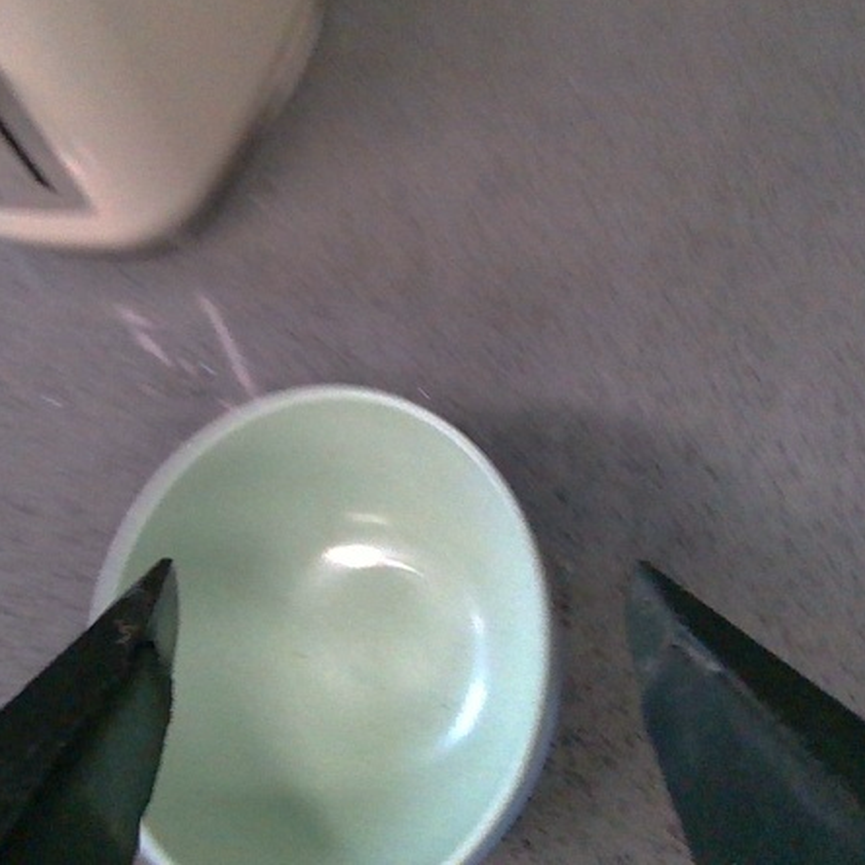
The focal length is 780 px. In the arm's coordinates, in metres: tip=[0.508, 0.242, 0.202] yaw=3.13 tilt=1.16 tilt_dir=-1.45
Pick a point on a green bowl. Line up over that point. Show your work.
Green bowl: at (365, 714)
Where the gripper would land: (499, 795)
Offset right in the image ≈ -0.040 m
Offset up in the image ≈ 0.026 m
Image right, in the arm's axes = (cos(yaw), sin(yaw)) = (cos(3.13), sin(3.13)) = (-1.000, 0.012)
Image up, in the arm's axes = (-sin(yaw), cos(yaw)) = (-0.012, -1.000)
Move = offset right * image right + offset up * image up = -0.040 * (-1.000, 0.012) + 0.026 * (-0.012, -1.000) = (0.040, -0.026) m
New position = tip + move = (0.508, 0.242) + (0.040, -0.026) = (0.548, 0.216) m
Length of the move = sqrt(0.040^2 + (-0.026)^2) = 0.048 m
Lined up already (within 0.02 m)? 0.048 >= 0.02, so no
